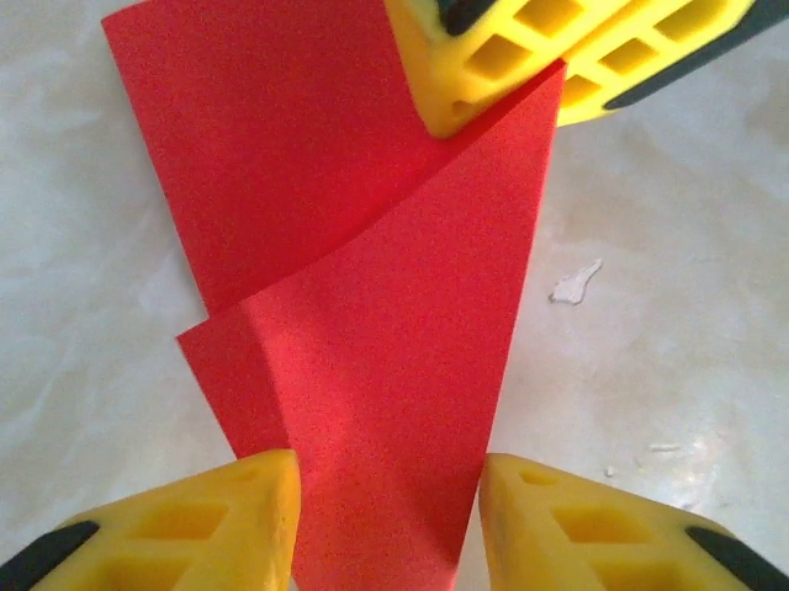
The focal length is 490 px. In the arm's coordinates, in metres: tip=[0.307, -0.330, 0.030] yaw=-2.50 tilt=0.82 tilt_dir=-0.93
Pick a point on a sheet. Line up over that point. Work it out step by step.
Sheet: pixel (369, 309)
Where the gripper would land: (390, 476)
Offset right in the image ≈ -0.005 m
Offset up in the image ≈ 0.034 m
Image right, in the arm's axes = (cos(yaw), sin(yaw)) = (cos(-2.50), sin(-2.50)) = (-0.801, -0.598)
Image up, in the arm's axes = (-sin(yaw), cos(yaw)) = (0.598, -0.801)
Move = offset right × image right + offset up × image up = -0.005 × (-0.801, -0.598) + 0.034 × (0.598, -0.801) = (0.024, -0.024) m
New position = tip + move = (0.307, -0.330) + (0.024, -0.024) = (0.331, -0.354) m
Distance to move = √(0.024² + (-0.024)²) = 0.034 m
Already lined up (within 0.02 m)? 0.034 ≥ 0.02, so no
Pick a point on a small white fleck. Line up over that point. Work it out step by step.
Small white fleck: pixel (577, 283)
Where the gripper would land: (390, 476)
Offset right in the image ≈ 0.048 m
Offset up in the image ≈ 0.047 m
Image right, in the arm's axes = (cos(yaw), sin(yaw)) = (cos(-2.50), sin(-2.50)) = (-0.801, -0.598)
Image up, in the arm's axes = (-sin(yaw), cos(yaw)) = (0.598, -0.801)
Move = offset right × image right + offset up × image up = 0.048 × (-0.801, -0.598) + 0.047 × (0.598, -0.801) = (-0.010, -0.066) m
New position = tip + move = (0.307, -0.330) + (-0.010, -0.066) = (0.297, -0.396) m
Distance to move = √((-0.010)² + (-0.066)²) = 0.067 m
Already lined up (within 0.02 m)? 0.067 ≥ 0.02, so no
